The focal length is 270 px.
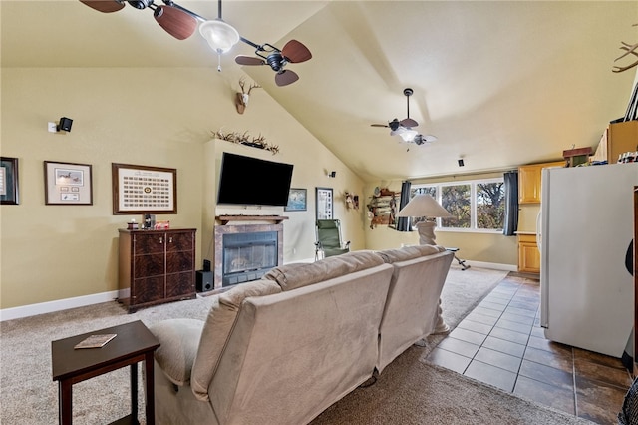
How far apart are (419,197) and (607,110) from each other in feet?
10.2

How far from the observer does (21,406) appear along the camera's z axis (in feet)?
5.53

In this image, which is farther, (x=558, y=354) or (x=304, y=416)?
(x=558, y=354)

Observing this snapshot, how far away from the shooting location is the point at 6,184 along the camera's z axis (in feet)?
9.79

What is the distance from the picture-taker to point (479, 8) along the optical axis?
2938 mm

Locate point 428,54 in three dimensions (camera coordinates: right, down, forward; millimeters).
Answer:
(1436, -2079, 3604)

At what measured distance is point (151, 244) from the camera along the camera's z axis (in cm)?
344

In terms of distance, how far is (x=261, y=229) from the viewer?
497 centimetres

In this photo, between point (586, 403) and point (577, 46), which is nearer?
point (586, 403)

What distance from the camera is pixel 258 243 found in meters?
4.96

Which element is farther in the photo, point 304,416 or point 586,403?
point 586,403

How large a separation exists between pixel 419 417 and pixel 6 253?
435 cm

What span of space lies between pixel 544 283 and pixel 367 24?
351cm

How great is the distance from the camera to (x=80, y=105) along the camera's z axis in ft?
11.3

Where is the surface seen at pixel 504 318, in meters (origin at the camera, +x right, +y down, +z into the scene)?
(2.14, 1.22, 3.15)

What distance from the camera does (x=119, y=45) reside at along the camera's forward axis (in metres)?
3.09

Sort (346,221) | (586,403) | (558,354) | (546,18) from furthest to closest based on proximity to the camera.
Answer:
(346,221), (546,18), (558,354), (586,403)

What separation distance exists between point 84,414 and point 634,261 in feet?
11.8

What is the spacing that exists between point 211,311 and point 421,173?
21.3ft

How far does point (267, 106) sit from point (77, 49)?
3.02 metres

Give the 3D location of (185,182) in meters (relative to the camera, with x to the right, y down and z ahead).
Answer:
(-2.15, -0.49, 4.43)

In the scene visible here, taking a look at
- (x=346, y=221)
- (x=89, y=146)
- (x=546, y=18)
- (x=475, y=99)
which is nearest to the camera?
(x=546, y=18)

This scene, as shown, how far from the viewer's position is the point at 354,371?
5.45ft
